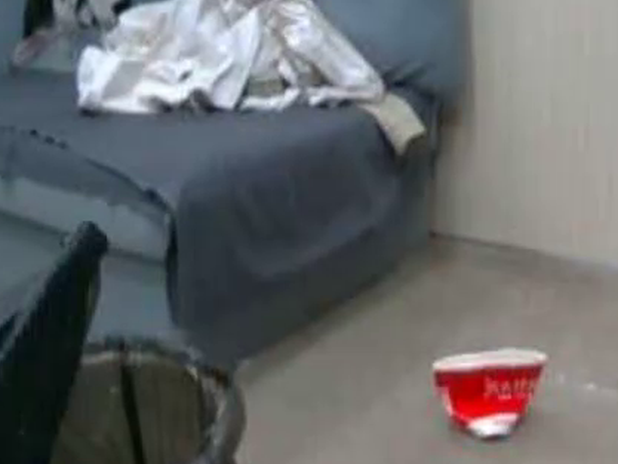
* **depth to the surface at <52, 65>:** 1.98m
* **distance from camera to the surface at <498, 8>:** 1.47m
* **less depth (the surface at <368, 95> vs the surface at <267, 409>):** the surface at <267, 409>
* **the surface at <472, 340> camera distance:** 1.22m
